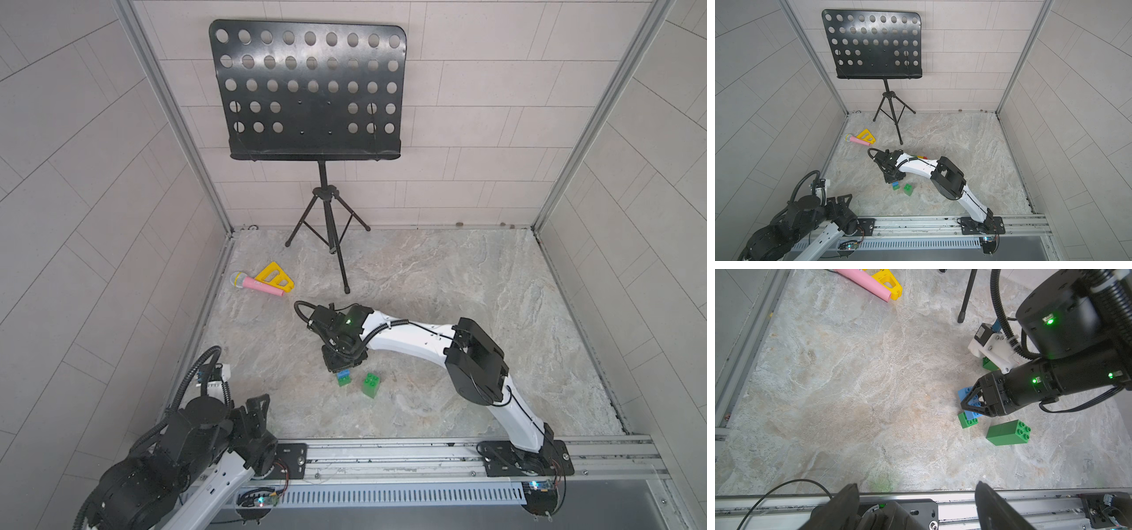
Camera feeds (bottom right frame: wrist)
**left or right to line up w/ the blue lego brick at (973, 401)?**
From what I can see, right.

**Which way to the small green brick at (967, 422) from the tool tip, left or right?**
I'm going with right.

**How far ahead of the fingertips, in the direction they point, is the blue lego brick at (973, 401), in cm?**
20.8 cm in the pointing direction.

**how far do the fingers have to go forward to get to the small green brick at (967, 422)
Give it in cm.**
Roughly 20.1 cm.

